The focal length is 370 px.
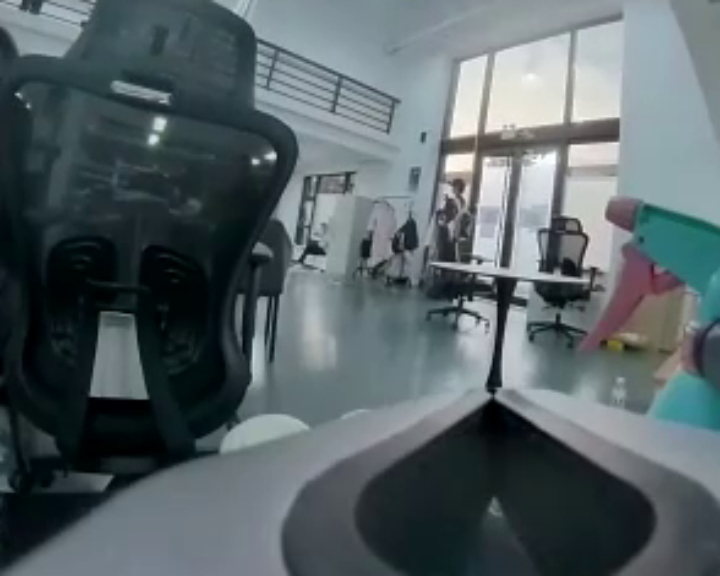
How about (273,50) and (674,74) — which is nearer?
(674,74)

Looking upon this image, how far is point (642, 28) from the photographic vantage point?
2704 millimetres

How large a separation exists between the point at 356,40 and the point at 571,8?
12.154 feet

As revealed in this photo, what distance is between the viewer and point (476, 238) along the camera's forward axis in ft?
16.853

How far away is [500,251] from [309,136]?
3.456 meters

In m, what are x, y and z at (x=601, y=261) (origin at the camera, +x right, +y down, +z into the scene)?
(2.759, -0.219, 3.681)

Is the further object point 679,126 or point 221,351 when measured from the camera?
point 679,126

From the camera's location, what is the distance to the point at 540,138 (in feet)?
13.729

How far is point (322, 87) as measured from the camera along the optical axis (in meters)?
5.531

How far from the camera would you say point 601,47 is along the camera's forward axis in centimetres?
334.6

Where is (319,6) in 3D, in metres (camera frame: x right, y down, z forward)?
(-0.959, -4.464, 5.124)

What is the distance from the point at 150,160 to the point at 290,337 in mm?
2285

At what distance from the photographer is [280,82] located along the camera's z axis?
518.8 cm

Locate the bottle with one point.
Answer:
[704,273]

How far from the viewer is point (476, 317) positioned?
3.626 m

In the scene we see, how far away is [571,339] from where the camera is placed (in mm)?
3165

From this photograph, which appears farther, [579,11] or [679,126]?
[579,11]

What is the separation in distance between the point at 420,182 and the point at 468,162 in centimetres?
95.2
